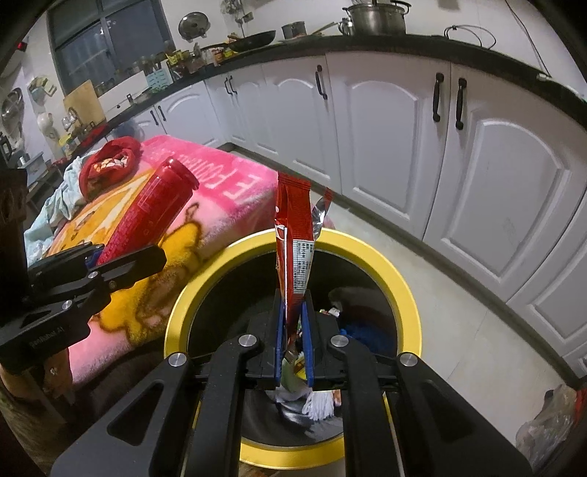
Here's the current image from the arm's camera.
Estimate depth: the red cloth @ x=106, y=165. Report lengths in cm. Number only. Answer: 41.8
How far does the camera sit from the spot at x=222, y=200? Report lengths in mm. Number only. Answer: 285
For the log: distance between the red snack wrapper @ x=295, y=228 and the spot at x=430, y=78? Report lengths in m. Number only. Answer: 0.533
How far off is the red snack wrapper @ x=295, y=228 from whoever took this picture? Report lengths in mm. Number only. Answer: 113
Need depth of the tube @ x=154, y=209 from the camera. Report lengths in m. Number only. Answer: 0.119
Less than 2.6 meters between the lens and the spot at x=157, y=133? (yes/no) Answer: Yes.
